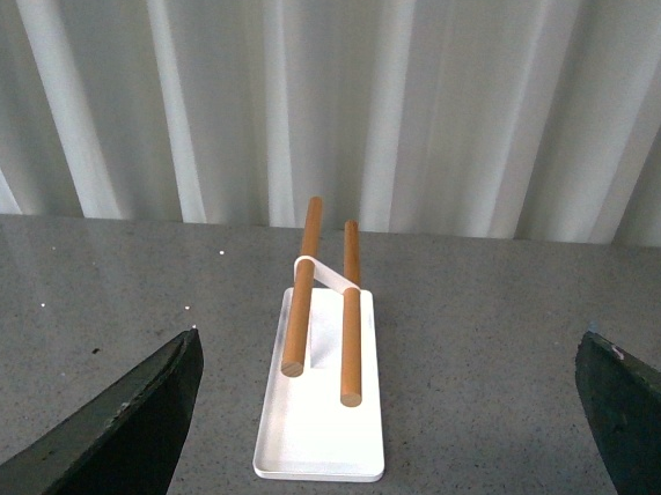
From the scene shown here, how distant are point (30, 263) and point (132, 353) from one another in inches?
10.35

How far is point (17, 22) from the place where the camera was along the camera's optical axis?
0.626 m

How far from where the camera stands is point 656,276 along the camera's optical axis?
646 millimetres

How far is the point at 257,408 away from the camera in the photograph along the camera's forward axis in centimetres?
43.0

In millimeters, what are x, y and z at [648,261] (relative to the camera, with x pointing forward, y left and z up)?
(680, -481, -22)

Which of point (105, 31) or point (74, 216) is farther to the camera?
point (74, 216)

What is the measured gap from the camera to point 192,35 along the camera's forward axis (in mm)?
585

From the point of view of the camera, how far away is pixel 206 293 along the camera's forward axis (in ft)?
1.917

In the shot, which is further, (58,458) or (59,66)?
(59,66)

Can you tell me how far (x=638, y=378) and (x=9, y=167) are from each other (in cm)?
84.3

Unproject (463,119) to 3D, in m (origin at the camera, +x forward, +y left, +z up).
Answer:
(0.656, -0.190, 0.183)

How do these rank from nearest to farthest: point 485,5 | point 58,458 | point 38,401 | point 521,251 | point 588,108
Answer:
point 58,458 → point 38,401 → point 485,5 → point 588,108 → point 521,251

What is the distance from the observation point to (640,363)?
3.38 inches

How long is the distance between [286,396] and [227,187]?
39.1 centimetres

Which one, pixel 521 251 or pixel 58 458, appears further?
pixel 521 251

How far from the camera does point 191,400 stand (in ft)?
0.316

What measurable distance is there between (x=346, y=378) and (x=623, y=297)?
479 millimetres

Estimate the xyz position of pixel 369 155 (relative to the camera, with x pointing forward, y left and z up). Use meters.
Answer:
(0.674, -0.057, 0.134)

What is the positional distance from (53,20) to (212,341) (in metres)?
0.445

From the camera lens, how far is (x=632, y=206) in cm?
73.6

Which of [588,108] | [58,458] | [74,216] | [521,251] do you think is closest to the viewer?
[58,458]

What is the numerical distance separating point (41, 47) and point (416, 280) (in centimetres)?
57.3

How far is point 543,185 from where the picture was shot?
716 millimetres
